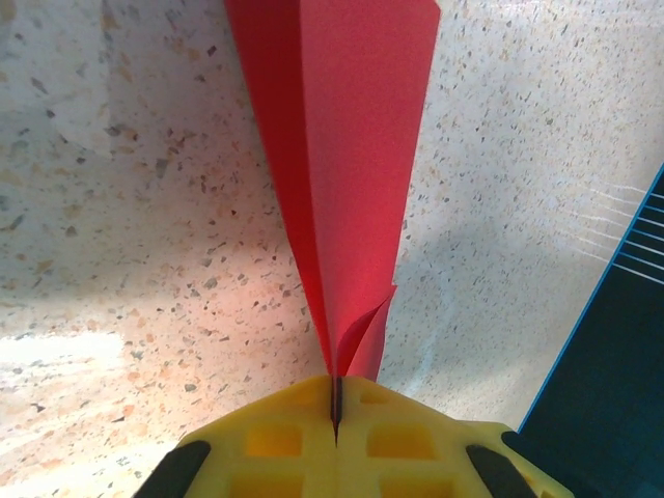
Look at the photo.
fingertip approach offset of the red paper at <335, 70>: 4.6 cm.
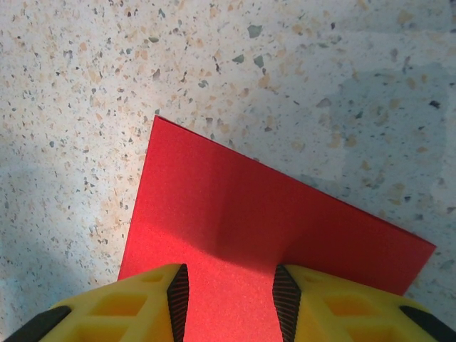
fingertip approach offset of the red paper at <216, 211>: 1.4 cm.
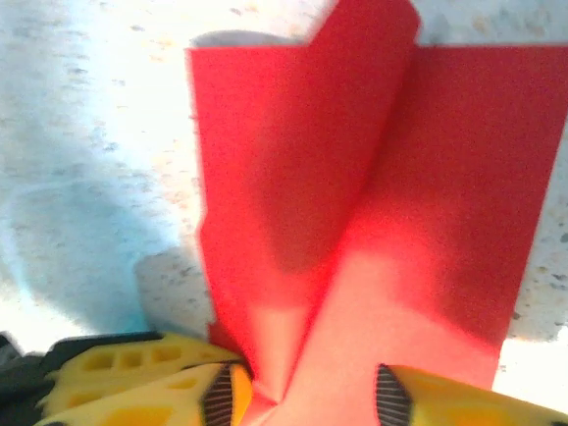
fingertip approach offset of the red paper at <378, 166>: 2.6 cm.
